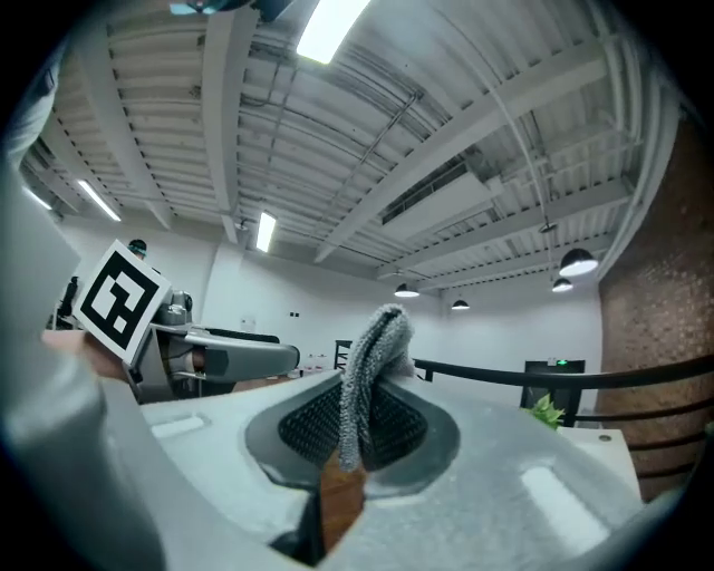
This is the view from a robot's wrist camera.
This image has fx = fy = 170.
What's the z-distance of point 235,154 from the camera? 137.1 centimetres.
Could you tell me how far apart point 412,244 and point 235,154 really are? 330.8 centimetres.
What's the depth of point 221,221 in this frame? 271.8 centimetres.
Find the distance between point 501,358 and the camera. 415.1 centimetres.
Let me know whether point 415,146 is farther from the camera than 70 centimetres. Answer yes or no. Yes.
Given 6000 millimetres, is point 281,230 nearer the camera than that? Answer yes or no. Yes.
